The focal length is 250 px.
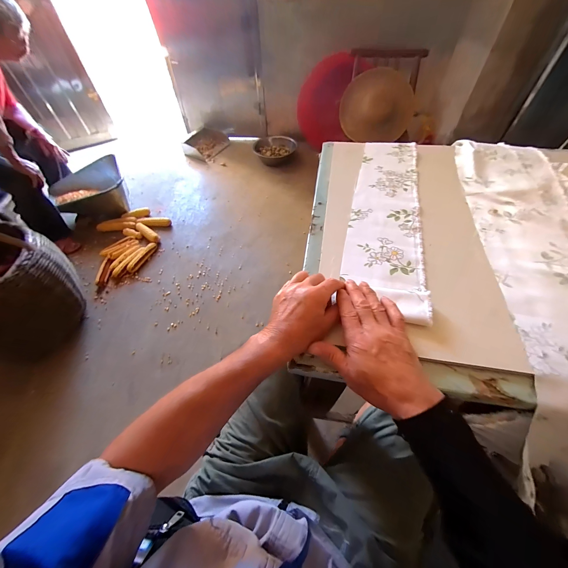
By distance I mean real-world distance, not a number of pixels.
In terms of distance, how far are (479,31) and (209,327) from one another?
7.376 feet

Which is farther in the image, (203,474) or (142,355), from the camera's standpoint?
(142,355)

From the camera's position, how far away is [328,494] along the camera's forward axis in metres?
0.387

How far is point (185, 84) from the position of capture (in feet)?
5.424

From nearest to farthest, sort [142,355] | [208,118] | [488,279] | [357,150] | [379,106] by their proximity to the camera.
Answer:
[488,279] < [357,150] < [142,355] < [379,106] < [208,118]

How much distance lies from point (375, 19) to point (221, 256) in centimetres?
190.7

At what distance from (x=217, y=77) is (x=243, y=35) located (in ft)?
0.934

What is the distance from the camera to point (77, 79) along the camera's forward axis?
60.39 inches

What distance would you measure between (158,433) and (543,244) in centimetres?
65.3

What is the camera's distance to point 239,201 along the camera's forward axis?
63.40 inches

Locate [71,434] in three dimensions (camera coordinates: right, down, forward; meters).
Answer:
(-0.819, 0.579, 0.958)

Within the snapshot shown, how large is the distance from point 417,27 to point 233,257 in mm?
1919

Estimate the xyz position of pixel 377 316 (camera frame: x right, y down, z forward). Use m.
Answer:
(0.123, 0.042, 0.326)

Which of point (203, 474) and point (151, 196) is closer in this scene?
point (203, 474)

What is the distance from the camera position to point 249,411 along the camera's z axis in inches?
17.52

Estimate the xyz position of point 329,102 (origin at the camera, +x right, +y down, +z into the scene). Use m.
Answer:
(0.288, -1.158, 1.589)

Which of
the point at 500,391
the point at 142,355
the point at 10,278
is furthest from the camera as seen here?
the point at 142,355

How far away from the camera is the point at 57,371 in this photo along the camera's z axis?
1029 millimetres

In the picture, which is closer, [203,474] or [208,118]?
[203,474]

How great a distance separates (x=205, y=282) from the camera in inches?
47.40

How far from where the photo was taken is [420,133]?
5.580 ft

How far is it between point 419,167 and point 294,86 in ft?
5.709

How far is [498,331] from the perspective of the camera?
34.1cm
